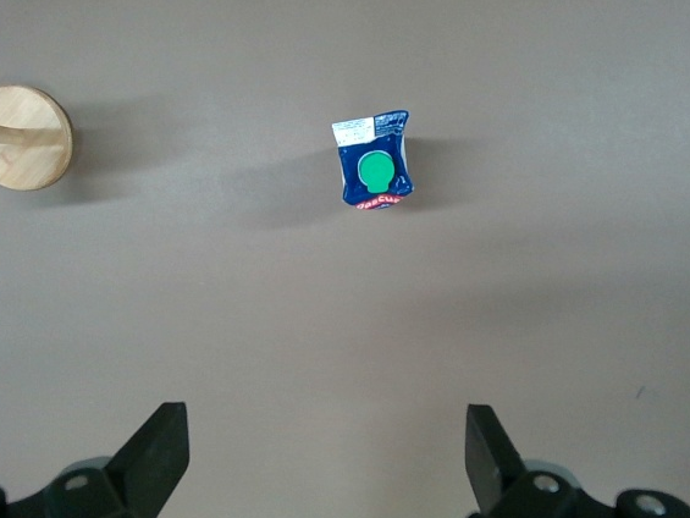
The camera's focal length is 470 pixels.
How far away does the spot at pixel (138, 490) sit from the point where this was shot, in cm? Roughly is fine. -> Somewhere near 12 centimeters.
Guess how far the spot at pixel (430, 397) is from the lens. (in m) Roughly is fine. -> Looks like 0.64 meters.
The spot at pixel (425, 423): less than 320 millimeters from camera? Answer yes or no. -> no
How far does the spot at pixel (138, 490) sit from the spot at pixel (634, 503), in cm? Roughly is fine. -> They're about 12 centimeters apart.
